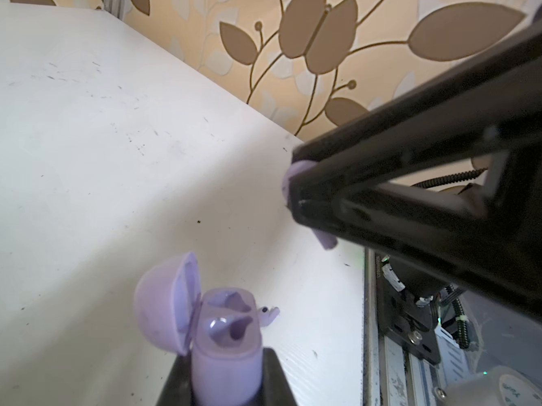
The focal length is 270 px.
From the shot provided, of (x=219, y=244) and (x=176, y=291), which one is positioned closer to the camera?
(x=176, y=291)

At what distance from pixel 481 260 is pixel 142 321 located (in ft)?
0.304

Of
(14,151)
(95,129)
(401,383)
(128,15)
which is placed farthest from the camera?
(128,15)

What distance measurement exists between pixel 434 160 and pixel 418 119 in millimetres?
11

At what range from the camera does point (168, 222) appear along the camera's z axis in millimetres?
267

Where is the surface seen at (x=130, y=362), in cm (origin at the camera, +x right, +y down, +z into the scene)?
(-9.5, 10.1, 16.8)

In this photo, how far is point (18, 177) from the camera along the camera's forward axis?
0.211 metres

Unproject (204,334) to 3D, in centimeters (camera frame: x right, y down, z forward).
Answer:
(-1.9, 3.4, 7.2)

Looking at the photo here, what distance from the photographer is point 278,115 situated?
669 millimetres

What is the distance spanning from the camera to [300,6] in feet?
1.866

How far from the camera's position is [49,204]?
0.210 meters

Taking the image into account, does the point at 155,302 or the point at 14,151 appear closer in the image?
the point at 155,302

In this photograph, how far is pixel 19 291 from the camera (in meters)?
0.159

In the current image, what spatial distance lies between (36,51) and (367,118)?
1.610 ft

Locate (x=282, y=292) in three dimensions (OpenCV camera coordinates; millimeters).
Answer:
(9, 86, 282)

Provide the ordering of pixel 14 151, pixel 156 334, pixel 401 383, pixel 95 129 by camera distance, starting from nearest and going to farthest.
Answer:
pixel 156 334 → pixel 14 151 → pixel 401 383 → pixel 95 129

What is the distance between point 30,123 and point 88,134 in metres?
0.056

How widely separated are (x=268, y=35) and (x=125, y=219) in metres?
0.522

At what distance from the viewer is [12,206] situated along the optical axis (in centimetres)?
19.2

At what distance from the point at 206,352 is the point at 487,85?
0.293 feet

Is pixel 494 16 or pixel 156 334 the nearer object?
pixel 156 334

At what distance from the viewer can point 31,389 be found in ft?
0.434

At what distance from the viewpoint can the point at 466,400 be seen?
0.274m
